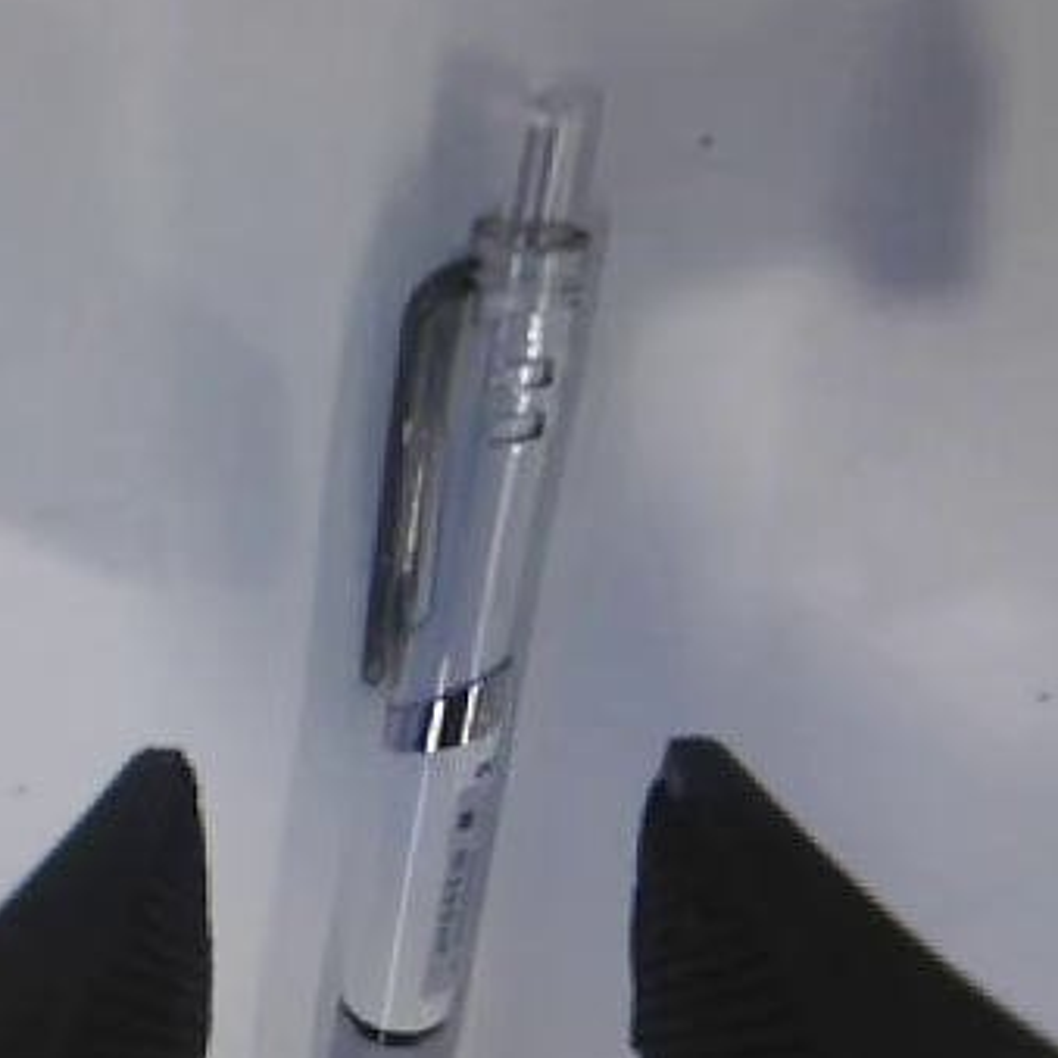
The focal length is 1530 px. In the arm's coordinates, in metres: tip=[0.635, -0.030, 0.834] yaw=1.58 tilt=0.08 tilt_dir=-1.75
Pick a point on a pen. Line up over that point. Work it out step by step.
Pen: pixel (491, 341)
Going straight down, the gripper lands at: (427, 616)
Error right in the picture ~ 0.005 m
Error up in the picture ~ 0.027 m
Picture right, in the arm's axes = (cos(yaw), sin(yaw)) = (cos(1.58), sin(1.58)) = (-0.009, 1.000)
Picture up, in the arm's axes = (-sin(yaw), cos(yaw)) = (-1.000, -0.009)
Move = error right * picture right + error up * picture up = 0.005 * (-0.009, 1.000) + 0.027 * (-1.000, -0.009) = (-0.027, 0.005) m
Goal = tip + move = (0.635, -0.030) + (-0.027, 0.005) = (0.608, -0.025) m
Distance to move = sqrt((-0.027)**2 + 0.005**2) = 0.027 m
Lined up already (within 0.02 m)? 0.027 >= 0.02, so no
